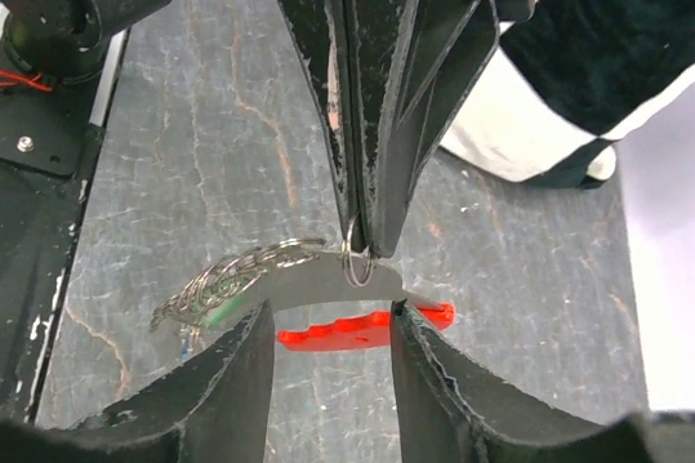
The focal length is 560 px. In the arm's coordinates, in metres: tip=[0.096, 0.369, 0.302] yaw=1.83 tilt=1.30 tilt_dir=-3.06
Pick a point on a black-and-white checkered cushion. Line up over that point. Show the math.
Black-and-white checkered cushion: pixel (653, 4)
Going straight down, the gripper lands at: (104, 401)
Gap right in the picture ≈ 0.324 m
Gap up in the picture ≈ 0.307 m
Picture right, in the arm's axes = (cos(yaw), sin(yaw)) = (cos(1.83), sin(1.83)) = (-0.256, 0.967)
Picture up, in the arm's axes = (-sin(yaw), cos(yaw)) = (-0.967, -0.256)
Move = gap right × picture right + gap up × picture up = 0.324 × (-0.256, 0.967) + 0.307 × (-0.967, -0.256) = (-0.380, 0.235) m
Target = tip + move = (0.096, 0.369) + (-0.380, 0.235) = (-0.284, 0.604) m
Length of the move = √((-0.380)² + 0.235²) = 0.447 m
Already lined up (within 0.02 m)? 0.447 ≥ 0.02, so no
